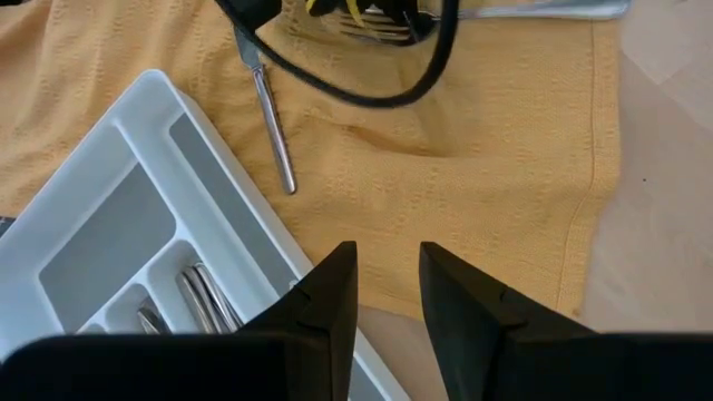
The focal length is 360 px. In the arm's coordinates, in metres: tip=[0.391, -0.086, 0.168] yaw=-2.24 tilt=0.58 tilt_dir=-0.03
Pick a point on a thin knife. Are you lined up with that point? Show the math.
Thin knife: at (246, 48)
Where the gripper would land: (453, 245)
Gap right in the picture ≈ -0.169 m
Gap up in the picture ≈ 0.170 m
Picture right, in the arm's axes = (cos(yaw), sin(yaw)) = (cos(-2.24), sin(-2.24)) = (-0.620, -0.784)
Picture up, in the arm's axes = (-sin(yaw), cos(yaw)) = (0.784, -0.620)
Move = gap right × picture right + gap up × picture up = -0.169 × (-0.620, -0.784) + 0.170 × (0.784, -0.620) = (0.238, 0.027) m
Goal = tip + move = (0.391, -0.086) + (0.238, 0.027) = (0.629, -0.059) m
Distance to move = √(0.238² + 0.027²) = 0.240 m
Lined up (within 0.02 m)? 0.240 ≥ 0.02, so no
